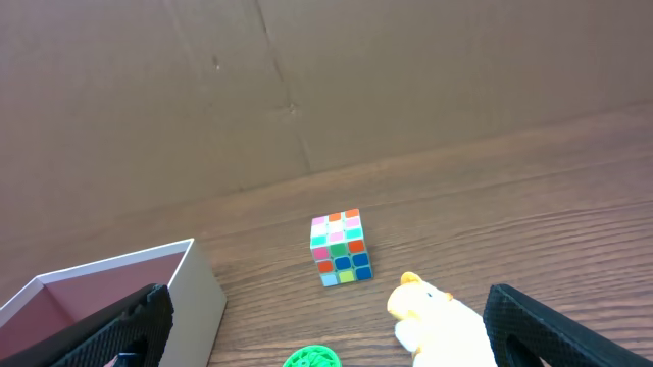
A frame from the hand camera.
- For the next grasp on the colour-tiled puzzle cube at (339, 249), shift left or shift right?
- right
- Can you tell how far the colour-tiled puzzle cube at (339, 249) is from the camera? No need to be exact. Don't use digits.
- thirty-four centimetres
